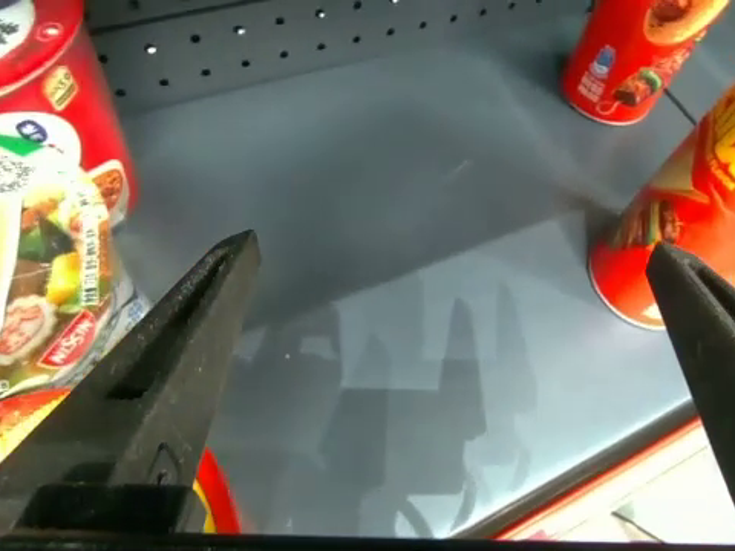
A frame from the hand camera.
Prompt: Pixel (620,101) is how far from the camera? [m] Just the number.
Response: 0.321

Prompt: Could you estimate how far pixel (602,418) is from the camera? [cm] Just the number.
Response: 24.6

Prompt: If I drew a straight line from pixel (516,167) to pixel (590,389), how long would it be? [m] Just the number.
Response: 0.146

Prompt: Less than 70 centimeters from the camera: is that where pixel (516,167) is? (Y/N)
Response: Y

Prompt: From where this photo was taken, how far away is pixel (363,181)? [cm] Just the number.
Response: 30.3

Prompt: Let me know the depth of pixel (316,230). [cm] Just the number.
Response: 28.6

